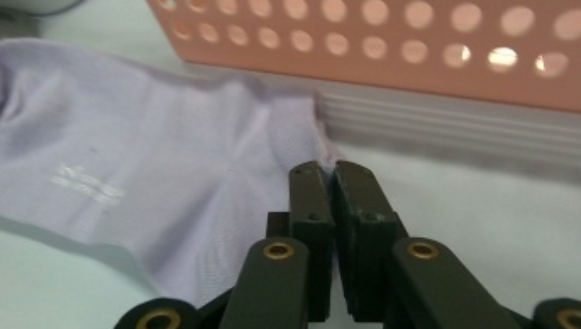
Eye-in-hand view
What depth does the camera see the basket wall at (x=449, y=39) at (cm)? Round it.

about 13 centimetres

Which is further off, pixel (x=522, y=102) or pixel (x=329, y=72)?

pixel (x=329, y=72)

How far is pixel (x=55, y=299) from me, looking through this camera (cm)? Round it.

about 13 centimetres

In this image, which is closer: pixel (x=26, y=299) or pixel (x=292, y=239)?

pixel (x=292, y=239)

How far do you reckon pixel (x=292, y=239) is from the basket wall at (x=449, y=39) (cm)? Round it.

about 10 centimetres

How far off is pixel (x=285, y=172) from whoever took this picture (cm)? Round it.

about 12 centimetres

